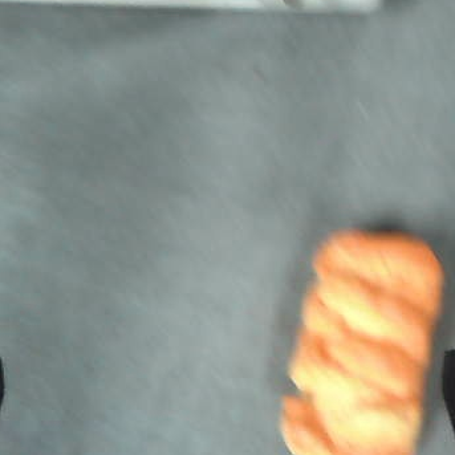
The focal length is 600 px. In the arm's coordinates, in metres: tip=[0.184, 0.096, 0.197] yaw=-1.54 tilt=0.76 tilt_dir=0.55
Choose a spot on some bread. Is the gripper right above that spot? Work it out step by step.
Bread: at (364, 356)
Going straight down, the gripper lands at: (369, 384)
Offset right in the picture ≈ -0.002 m
Offset up in the picture ≈ 0.012 m
Picture right, in the arm's axes = (cos(yaw), sin(yaw)) = (cos(-1.54), sin(-1.54)) = (0.031, -1.000)
Picture up, in the arm's axes = (-sin(yaw), cos(yaw)) = (1.000, 0.031)
Move = offset right × picture right + offset up × picture up = -0.002 × (0.031, -1.000) + 0.012 × (1.000, 0.031) = (0.012, 0.002) m
Target = tip + move = (0.184, 0.096) + (0.012, 0.002) = (0.196, 0.098) m
Length of the move = √(0.012² + 0.002²) = 0.012 m
Lined up (within 0.02 m)? 0.012 < 0.02, so yes
